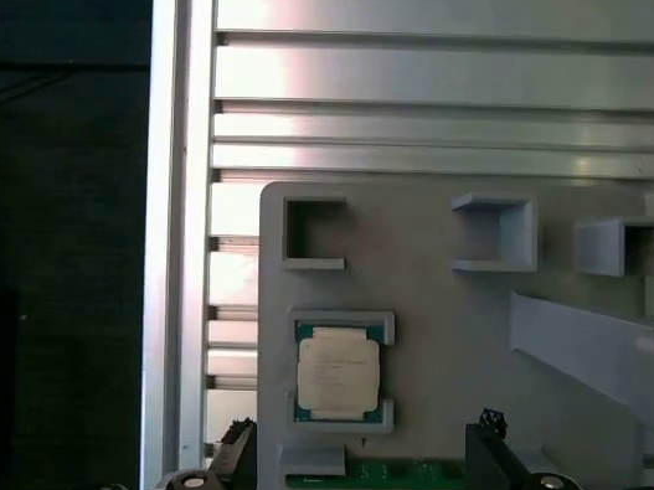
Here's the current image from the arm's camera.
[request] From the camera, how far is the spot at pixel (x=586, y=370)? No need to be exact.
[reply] 20 cm
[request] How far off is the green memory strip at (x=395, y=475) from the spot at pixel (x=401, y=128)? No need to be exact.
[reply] 19 cm
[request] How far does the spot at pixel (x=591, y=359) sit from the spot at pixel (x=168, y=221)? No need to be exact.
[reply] 22 cm
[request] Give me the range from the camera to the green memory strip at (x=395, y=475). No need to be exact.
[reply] 26 cm
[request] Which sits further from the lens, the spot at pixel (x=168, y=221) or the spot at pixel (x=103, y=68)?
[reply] the spot at pixel (x=103, y=68)
